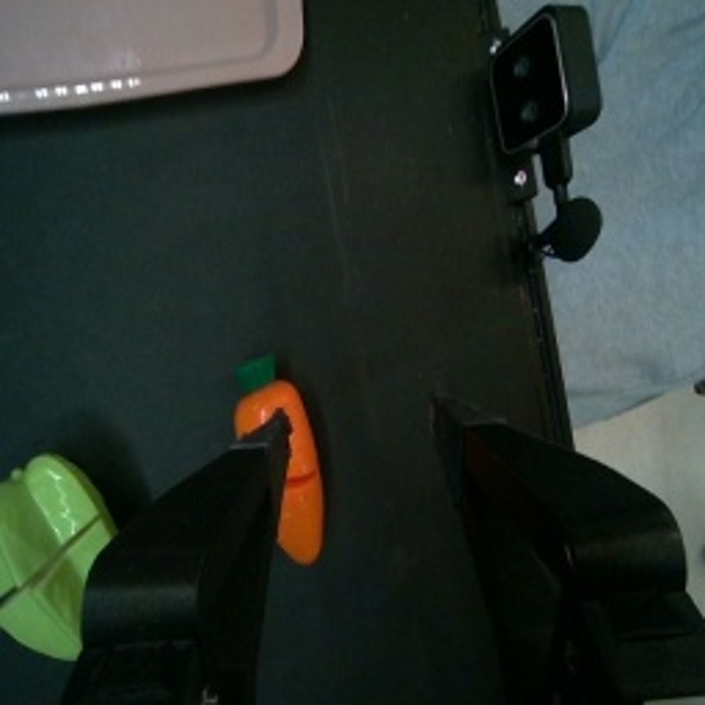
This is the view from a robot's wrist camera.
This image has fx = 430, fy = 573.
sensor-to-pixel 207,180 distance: 0.207 m.
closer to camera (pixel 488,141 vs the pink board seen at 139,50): The pink board seen at 139,50.
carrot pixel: 301,510
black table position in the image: 414,249
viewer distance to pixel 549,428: 0.256 m.
